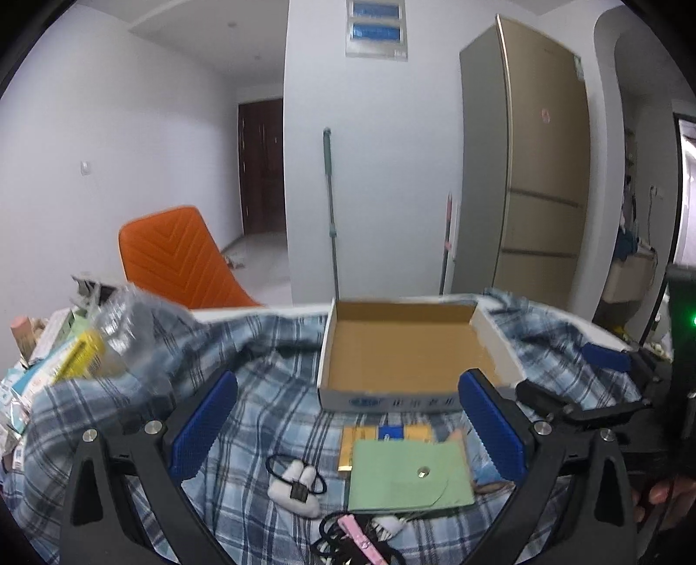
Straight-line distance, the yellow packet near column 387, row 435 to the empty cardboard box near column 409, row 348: 17 centimeters.
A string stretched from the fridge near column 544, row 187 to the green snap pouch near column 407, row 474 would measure 115 centimeters.
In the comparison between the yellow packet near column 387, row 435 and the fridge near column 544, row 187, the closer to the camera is the yellow packet.
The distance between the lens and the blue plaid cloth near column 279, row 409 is 28 centimeters.
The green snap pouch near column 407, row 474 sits 17 centimeters from the camera.
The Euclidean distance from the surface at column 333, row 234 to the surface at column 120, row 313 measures 124 centimeters.
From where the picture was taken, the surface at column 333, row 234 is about 138 centimeters away.
